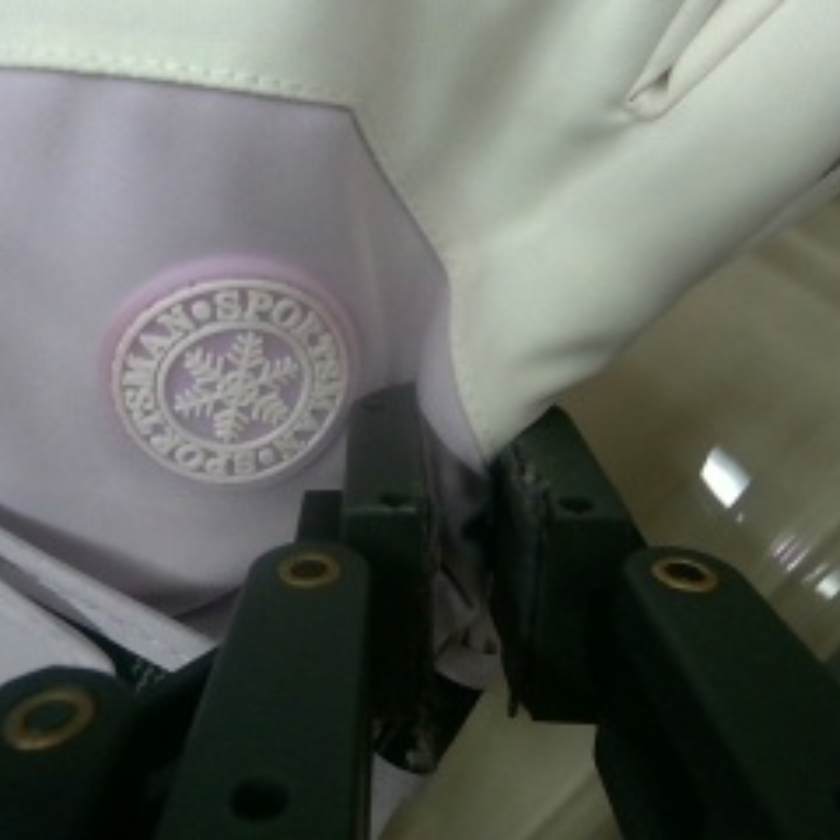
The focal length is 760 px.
Find the true width of the round snowflake badge. A rough figure will do.
Approx. 3 centimeters.
